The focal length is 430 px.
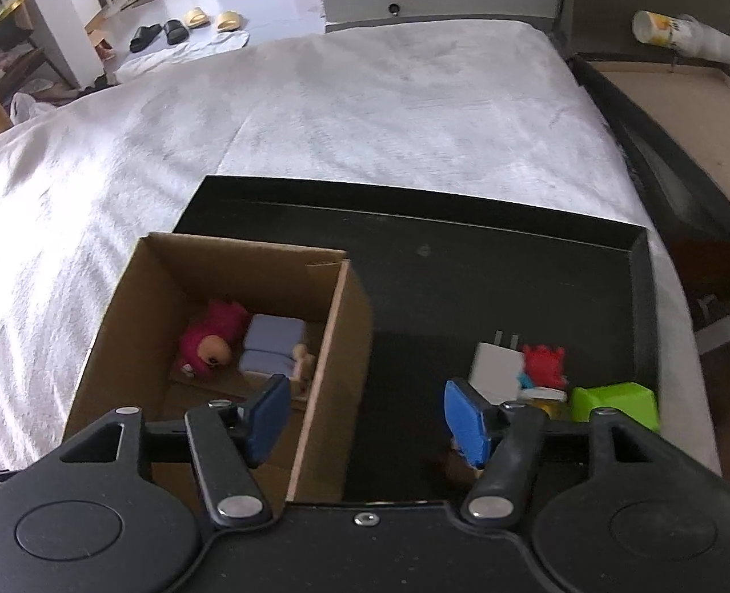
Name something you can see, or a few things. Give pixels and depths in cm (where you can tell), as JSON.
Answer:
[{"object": "grey-blue block toy", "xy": [272, 345], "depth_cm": 25.3}, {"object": "black tray", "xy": [469, 271], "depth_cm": 31.7}, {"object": "dark bedside shelf", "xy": [698, 134], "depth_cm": 39.9}, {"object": "white charger", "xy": [495, 368], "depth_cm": 26.6}, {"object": "green cube", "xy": [618, 403]}, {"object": "cardboard box", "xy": [338, 328], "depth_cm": 21.0}]

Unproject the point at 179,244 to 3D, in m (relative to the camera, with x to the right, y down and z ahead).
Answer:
(-0.115, -0.032, 0.246)

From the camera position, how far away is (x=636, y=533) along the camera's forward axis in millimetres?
45

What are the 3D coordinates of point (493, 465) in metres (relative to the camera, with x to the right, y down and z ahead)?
(0.023, 0.030, 0.069)

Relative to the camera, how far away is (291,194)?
0.358 m

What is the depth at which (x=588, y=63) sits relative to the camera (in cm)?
46.2

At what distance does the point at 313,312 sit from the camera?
280 mm

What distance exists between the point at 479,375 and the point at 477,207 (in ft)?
0.435

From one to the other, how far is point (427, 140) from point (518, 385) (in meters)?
0.258

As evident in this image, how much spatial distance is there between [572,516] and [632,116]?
0.514m

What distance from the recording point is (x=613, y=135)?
0.448 metres

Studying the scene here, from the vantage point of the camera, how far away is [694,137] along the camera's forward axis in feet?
1.299

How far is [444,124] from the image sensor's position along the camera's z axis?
407 millimetres

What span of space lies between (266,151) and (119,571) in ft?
1.420

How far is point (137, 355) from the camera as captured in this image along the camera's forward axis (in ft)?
0.815

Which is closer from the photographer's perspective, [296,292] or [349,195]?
[296,292]

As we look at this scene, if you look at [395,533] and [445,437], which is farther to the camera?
[445,437]

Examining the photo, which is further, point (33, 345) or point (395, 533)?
point (33, 345)
